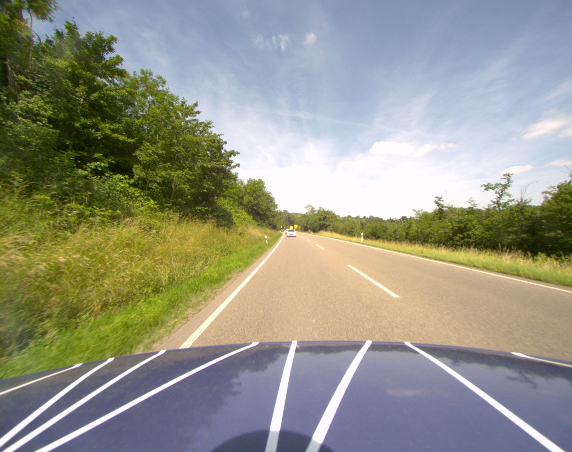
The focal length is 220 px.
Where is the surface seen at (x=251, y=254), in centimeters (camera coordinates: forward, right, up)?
(1372, -214, -176)

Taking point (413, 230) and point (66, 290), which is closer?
point (66, 290)

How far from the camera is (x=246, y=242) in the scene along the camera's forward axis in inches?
810

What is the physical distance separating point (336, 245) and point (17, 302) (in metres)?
19.4

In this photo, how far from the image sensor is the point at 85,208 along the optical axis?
25.3 ft

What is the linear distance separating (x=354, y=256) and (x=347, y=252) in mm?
1907

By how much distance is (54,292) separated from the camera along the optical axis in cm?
454

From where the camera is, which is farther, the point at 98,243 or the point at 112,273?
the point at 98,243

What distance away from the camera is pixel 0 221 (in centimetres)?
499

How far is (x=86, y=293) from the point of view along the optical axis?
4.98 meters

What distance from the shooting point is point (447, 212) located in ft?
92.0

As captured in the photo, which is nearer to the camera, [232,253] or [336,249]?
[232,253]

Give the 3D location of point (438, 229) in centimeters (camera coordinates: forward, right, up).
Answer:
(2762, 1986, -48)

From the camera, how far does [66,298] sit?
4.17 m

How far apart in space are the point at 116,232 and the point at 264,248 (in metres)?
11.8

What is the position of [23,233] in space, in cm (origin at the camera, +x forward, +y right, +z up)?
(536, -606, -18)

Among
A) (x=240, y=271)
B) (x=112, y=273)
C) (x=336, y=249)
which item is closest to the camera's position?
(x=112, y=273)

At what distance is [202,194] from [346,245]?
13.3 meters

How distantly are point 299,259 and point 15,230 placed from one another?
32.1 ft

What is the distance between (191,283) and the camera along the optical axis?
24.7ft

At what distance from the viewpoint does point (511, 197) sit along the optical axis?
65.0 ft

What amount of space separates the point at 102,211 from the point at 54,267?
14.2 ft

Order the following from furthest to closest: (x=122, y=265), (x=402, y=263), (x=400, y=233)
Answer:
(x=400, y=233)
(x=402, y=263)
(x=122, y=265)
